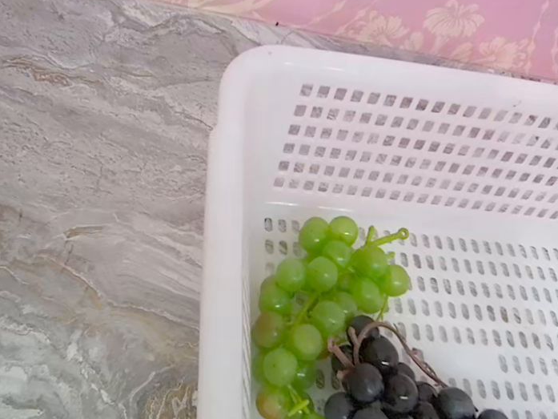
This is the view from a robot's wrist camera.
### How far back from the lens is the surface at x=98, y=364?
11.8 inches

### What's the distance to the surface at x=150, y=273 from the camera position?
13.1 inches

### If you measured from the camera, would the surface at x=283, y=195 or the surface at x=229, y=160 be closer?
the surface at x=229, y=160

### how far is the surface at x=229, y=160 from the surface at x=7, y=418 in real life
6.8 inches

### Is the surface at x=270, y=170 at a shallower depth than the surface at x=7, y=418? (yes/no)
no

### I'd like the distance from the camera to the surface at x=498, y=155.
14.5 inches

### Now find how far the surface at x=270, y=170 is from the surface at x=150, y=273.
3.9 inches

